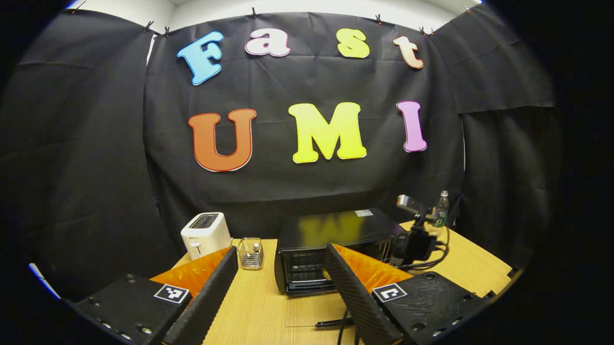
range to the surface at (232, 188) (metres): 0.776
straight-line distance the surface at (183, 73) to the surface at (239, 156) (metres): 0.595
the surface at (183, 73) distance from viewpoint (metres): 0.692
